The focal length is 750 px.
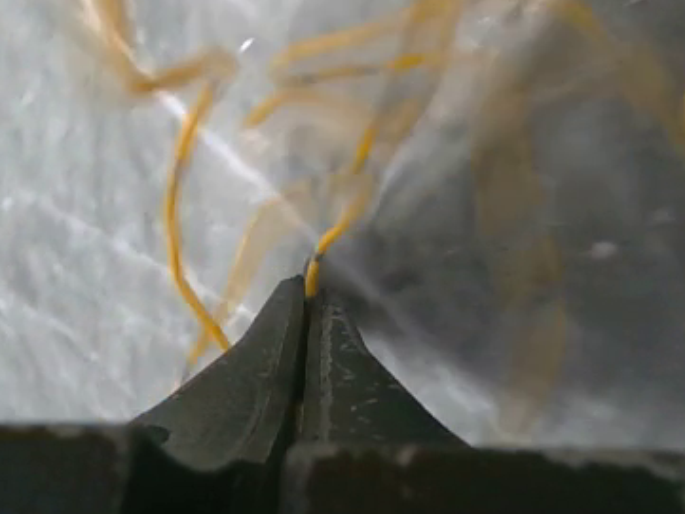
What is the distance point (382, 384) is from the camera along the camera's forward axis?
93mm

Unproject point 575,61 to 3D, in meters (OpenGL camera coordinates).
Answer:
(0.032, 0.027, -0.100)

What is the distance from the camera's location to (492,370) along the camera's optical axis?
0.465 feet

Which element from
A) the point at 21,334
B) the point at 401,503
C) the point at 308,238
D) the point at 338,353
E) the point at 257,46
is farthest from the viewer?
the point at 21,334

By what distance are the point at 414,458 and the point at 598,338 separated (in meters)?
0.100

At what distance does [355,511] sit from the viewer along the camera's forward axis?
1.28 inches

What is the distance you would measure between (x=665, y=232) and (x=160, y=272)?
0.115 m

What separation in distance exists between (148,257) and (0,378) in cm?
12.2

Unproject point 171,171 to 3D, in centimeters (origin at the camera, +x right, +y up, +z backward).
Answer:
(-3.6, 1.8, -15.6)

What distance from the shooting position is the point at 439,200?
0.412 ft

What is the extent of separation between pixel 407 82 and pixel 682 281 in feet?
0.169

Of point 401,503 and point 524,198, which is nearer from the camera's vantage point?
point 401,503

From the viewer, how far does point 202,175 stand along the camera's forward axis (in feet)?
0.498

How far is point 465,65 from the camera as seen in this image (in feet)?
0.357

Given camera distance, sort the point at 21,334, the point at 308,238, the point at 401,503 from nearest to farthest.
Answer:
the point at 401,503 < the point at 308,238 < the point at 21,334

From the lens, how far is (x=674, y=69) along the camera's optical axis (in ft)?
0.310

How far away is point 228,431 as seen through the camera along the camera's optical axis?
0.078 m

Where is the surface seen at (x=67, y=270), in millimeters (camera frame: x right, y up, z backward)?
(-74, -3, -200)

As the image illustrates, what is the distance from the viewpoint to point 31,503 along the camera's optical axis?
33 mm

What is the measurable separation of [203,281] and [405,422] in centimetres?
9.9

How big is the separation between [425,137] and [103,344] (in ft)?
0.429

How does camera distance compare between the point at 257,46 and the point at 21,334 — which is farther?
the point at 21,334

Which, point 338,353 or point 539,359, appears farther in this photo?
point 539,359
